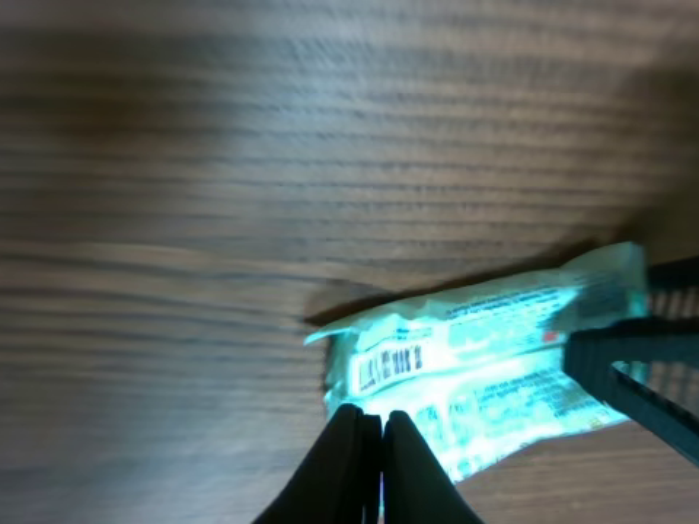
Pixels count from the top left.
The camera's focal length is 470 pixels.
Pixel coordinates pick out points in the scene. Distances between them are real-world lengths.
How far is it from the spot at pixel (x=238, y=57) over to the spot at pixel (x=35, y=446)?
13.2 centimetres

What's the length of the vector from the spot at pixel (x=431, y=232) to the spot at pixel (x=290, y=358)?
6.6 centimetres

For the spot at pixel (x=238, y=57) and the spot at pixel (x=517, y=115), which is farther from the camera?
the spot at pixel (x=517, y=115)

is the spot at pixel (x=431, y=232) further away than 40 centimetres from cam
no

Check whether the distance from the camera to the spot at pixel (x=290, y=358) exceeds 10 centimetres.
yes

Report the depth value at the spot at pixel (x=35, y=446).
14.9 centimetres

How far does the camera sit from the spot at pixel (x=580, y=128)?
17.0 centimetres

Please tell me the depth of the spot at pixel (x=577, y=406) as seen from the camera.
16.7 centimetres

